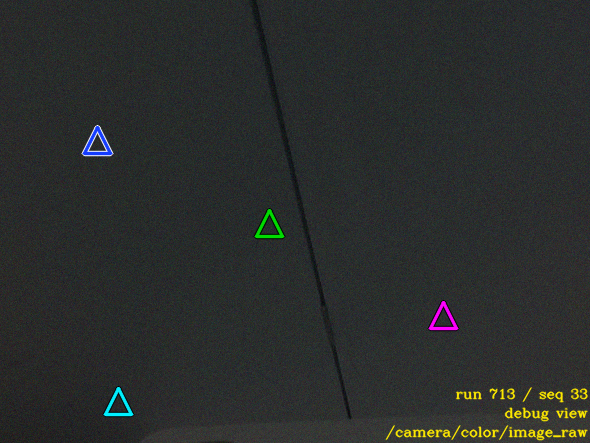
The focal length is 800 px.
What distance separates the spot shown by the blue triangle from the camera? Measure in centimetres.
56.9 cm
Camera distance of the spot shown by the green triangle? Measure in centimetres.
60.3 cm
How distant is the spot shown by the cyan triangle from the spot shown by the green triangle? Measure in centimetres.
27.1 cm
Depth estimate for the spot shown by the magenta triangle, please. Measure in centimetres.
64.8 cm
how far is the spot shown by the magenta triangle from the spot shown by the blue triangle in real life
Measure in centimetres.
30.1 cm
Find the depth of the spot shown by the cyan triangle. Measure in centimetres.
75.3 cm
